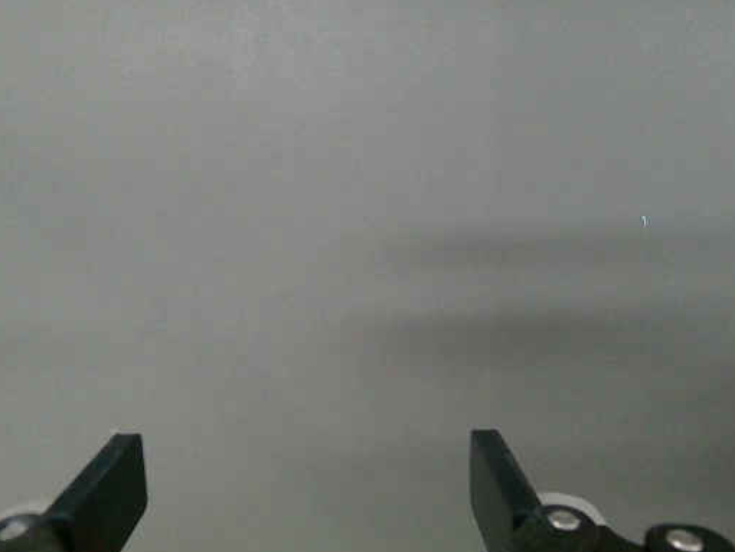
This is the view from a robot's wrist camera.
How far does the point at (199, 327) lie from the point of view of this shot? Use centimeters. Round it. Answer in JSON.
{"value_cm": 53}

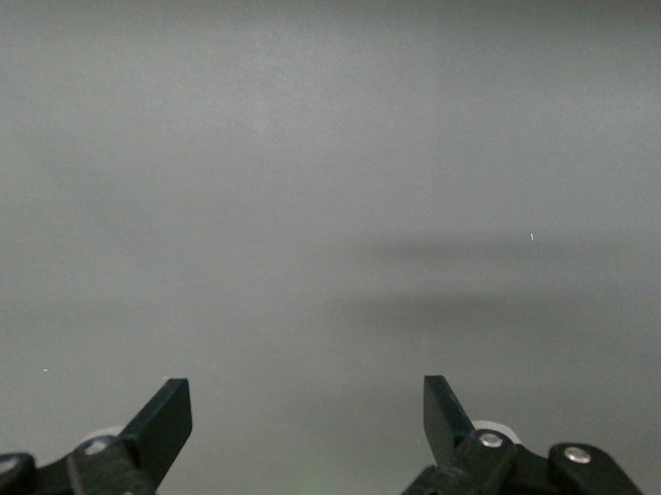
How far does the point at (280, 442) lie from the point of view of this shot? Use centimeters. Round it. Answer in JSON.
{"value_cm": 60}

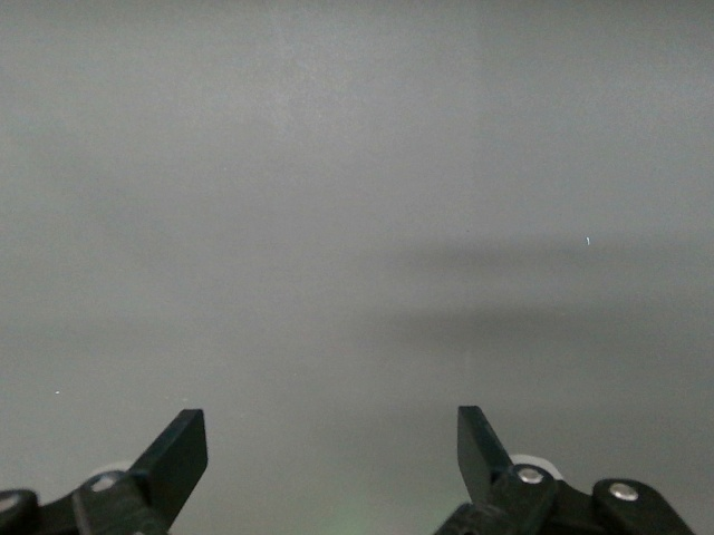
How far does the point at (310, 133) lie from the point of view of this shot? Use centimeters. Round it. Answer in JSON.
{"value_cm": 48}

